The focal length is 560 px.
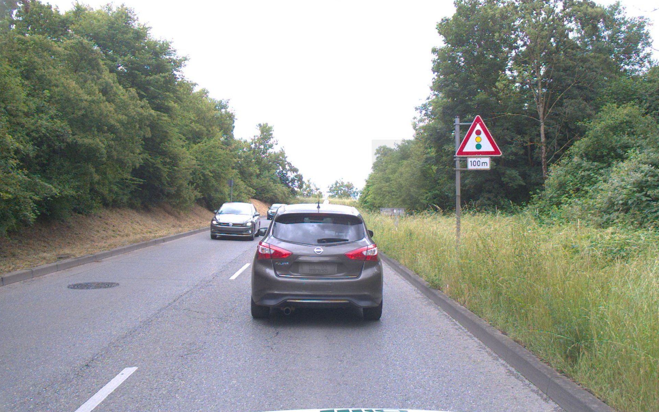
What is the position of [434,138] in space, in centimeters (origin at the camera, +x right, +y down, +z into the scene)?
(608, -373, 3225)

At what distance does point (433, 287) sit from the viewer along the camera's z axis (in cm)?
974

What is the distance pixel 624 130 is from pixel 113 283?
20561 mm

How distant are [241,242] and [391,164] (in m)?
6.60

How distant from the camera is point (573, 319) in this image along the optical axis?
495 cm

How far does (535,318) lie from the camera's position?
563cm

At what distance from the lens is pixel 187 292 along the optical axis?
9.52 meters

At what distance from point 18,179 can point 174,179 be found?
63.6 ft

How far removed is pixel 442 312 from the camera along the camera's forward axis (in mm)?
8108

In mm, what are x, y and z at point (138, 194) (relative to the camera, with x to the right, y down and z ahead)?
(-8763, -483, 25618)

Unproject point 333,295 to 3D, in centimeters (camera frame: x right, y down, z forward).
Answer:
(4, 104, 679)

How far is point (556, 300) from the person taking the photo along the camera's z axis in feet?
17.6

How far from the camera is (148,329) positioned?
22.4 feet

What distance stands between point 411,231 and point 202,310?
827 cm

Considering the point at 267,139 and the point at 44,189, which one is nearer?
the point at 44,189

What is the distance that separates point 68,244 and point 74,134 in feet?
10.3

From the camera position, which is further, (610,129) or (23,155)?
(610,129)

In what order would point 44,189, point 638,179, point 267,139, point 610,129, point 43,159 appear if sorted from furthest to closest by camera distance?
point 267,139, point 610,129, point 638,179, point 43,159, point 44,189

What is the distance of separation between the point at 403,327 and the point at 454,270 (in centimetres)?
216

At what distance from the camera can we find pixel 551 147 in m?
28.8

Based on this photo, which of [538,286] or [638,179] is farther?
[638,179]

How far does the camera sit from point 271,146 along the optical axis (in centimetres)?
7935

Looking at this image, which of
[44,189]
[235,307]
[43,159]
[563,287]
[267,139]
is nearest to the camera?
[563,287]
